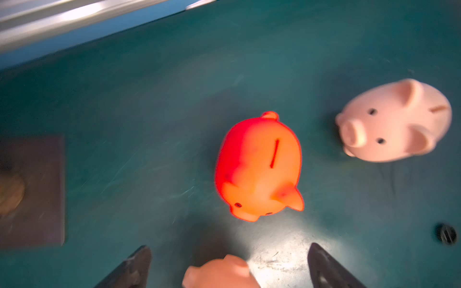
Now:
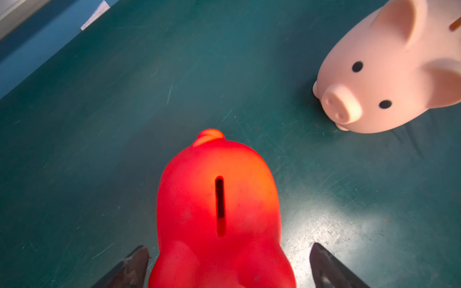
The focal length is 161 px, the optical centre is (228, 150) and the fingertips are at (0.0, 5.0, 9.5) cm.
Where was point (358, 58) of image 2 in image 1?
[373, 106]
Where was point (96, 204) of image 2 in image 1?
[163, 134]
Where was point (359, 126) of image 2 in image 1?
[360, 152]
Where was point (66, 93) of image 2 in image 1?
[164, 49]
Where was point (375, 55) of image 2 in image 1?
[384, 109]
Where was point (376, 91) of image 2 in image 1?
[379, 131]
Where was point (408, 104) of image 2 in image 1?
[395, 146]
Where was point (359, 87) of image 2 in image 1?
[369, 124]
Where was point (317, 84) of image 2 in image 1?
[341, 115]
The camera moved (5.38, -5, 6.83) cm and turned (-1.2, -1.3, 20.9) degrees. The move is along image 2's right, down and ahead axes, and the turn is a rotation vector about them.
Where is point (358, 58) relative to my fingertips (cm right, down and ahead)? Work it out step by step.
In image 1: (373, 106)
Lens distortion: small
Corrected for the turn = (373, 106) rotated by (1.2, 1.3, -20.9) degrees = (354, 50)
Shift in y = 50 - 58 = -8 px, too small to triangulate
Estimated depth ≈ 13.5 cm
Right of the camera ≈ 10.9 cm
Down from the camera ≈ -7.3 cm
From the fingertips = (right, down, depth) - fingertips = (10.9, -7.3, 13.5) - (0.0, 5.0, 9.5) = (10.9, -12.3, 4.0) cm
Would the fingertips close on that exact spot? no
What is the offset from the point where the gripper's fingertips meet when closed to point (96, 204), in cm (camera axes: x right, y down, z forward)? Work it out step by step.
In image 1: (163, 134)
Lens distortion: small
Corrected for the turn = (163, 134) rotated by (1.2, 1.3, -20.9) degrees = (165, 154)
Shift in x = 165 - 96 = 69 px
Pixels from centre = 165 - 228 = -63 px
Depth = (focal length * move right - pixels from centre * move ahead) / shift = (161 * 5.38 - (-63) * 6.83) / 69 = (866.18 - (-430.29)) / 69 = 1296.47 / 69 = 18.8 cm
Right of the camera ≈ -15.4 cm
Down from the camera ≈ 5.8 cm
From the fingertips = (right, down, depth) - fingertips = (-15.4, 5.8, 18.8) - (0.0, 5.0, 9.5) = (-15.4, 0.8, 9.3) cm
Would the fingertips close on that exact spot? no
